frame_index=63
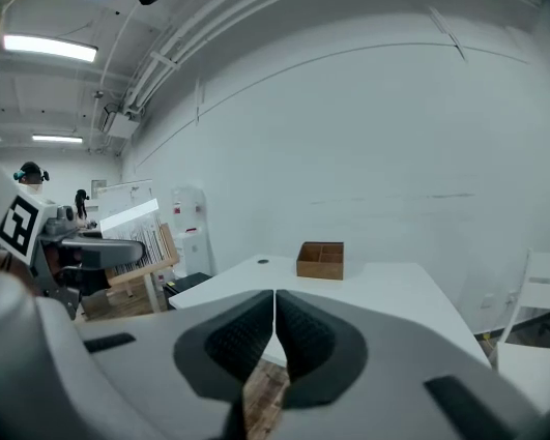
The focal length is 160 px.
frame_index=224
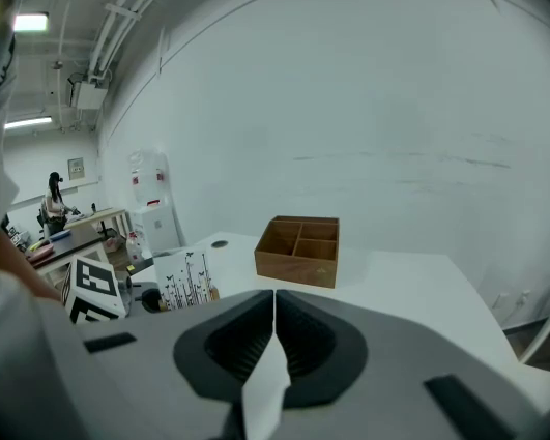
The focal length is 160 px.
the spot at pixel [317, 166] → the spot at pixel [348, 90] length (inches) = 13.4
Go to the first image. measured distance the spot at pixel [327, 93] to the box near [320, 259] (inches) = 39.8
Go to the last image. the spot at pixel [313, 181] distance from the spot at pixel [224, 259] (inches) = 18.4
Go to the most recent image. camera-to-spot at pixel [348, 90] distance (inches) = 18.3
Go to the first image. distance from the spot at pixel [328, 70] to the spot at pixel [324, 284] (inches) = 50.5
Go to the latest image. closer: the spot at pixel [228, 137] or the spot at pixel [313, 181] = spot at pixel [313, 181]
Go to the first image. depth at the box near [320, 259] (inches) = 24.7
